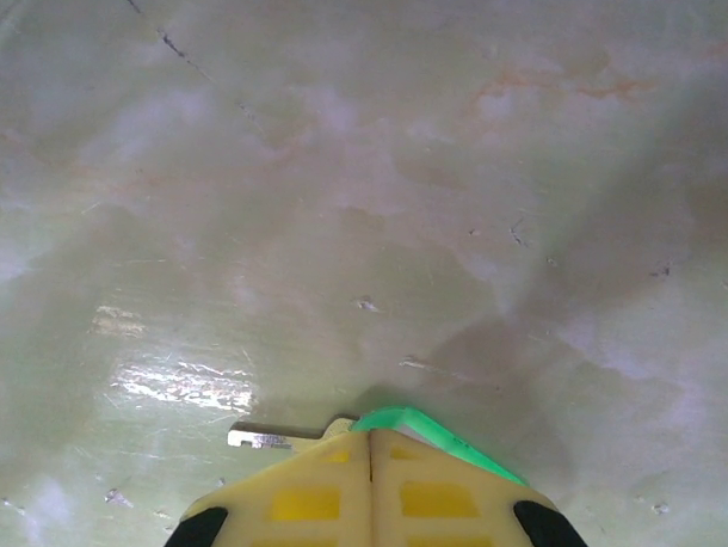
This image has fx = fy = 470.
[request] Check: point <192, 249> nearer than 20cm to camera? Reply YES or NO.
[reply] YES
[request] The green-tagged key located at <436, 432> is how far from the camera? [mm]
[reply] 102mm
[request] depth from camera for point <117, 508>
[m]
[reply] 0.107m
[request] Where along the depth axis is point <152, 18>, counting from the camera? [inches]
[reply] 3.5in
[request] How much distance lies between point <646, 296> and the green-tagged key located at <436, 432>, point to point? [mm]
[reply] 53mm
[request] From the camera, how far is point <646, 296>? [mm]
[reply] 98mm
